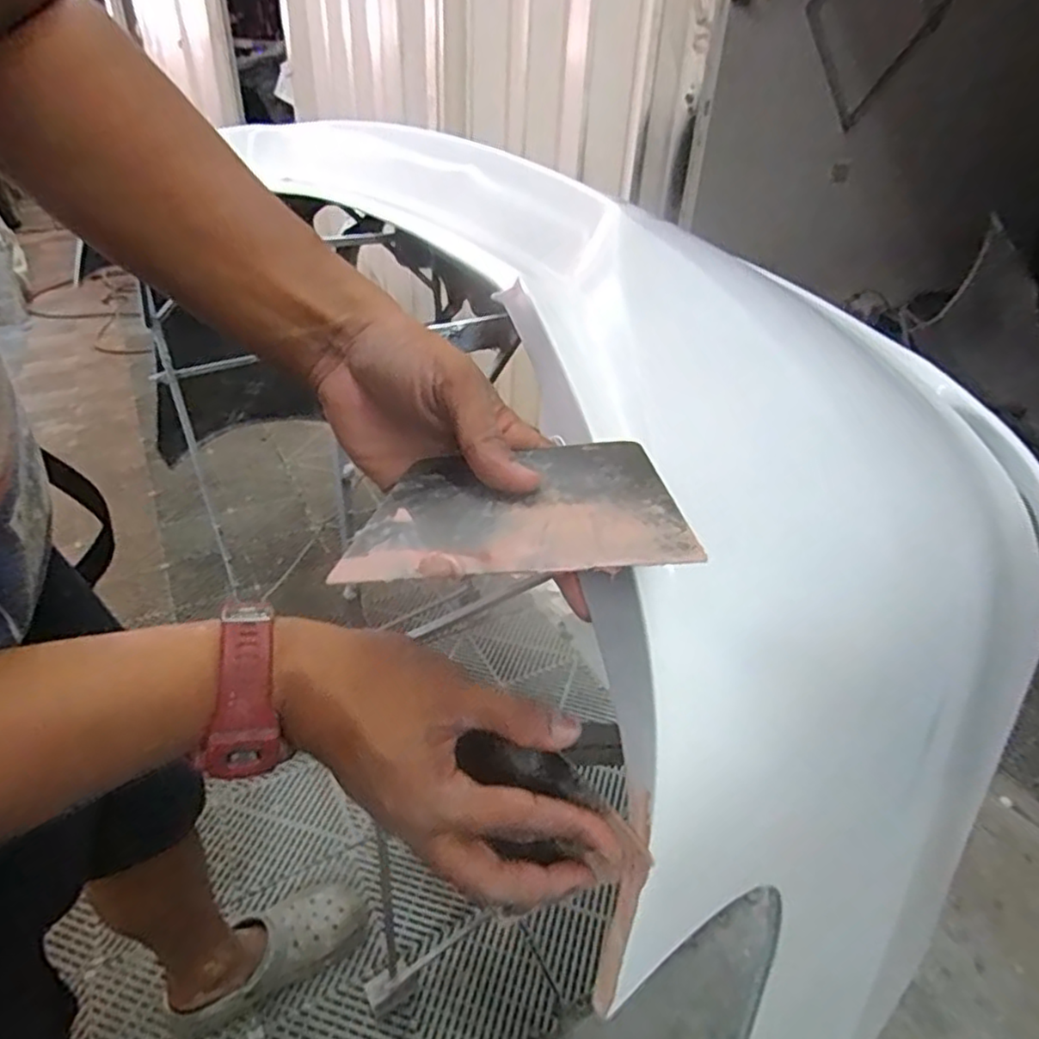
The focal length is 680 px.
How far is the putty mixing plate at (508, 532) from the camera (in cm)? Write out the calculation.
Edges: (326, 582), (706, 555)
True size ≈ 16.9 cm
Size in pixels = √((706 - 326)² + (582 - 555)²) = 381 px
Distance = focal length × true size / size in pixels = 680 × 16.9 / 381 = 30.2 cm
